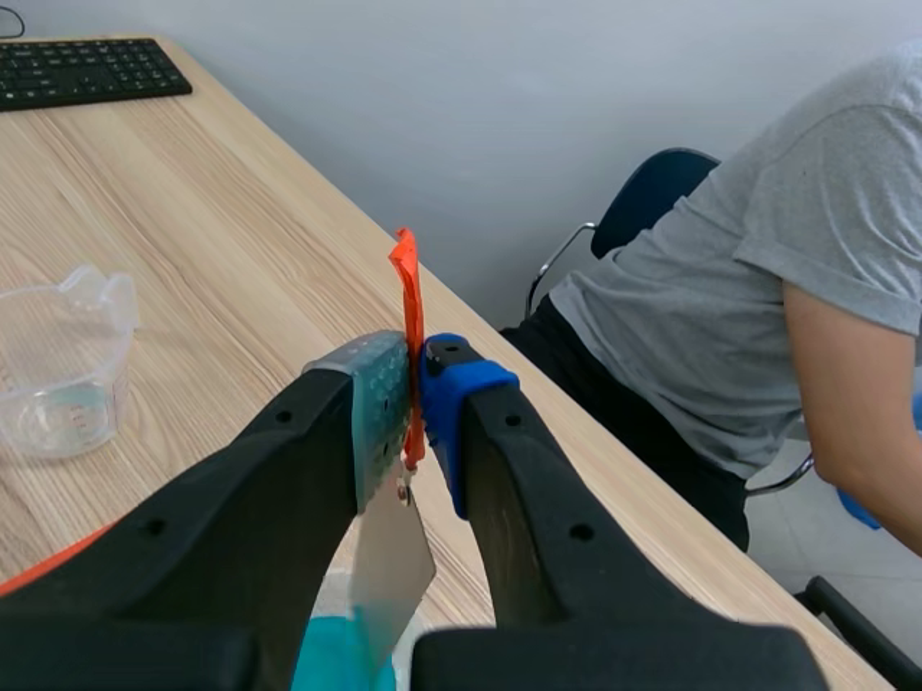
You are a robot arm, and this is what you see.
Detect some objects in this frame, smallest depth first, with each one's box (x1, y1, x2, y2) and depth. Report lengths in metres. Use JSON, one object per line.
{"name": "teal plastic object", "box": [304, 331, 411, 512], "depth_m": 0.112}
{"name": "teal plastic object", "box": [291, 616, 396, 691], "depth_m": 0.320}
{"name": "clear plastic cup", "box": [0, 265, 138, 458], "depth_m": 0.429}
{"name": "black keyboard", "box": [0, 39, 193, 112], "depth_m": 0.620}
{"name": "dark blue chair", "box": [526, 148, 814, 497], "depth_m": 0.852}

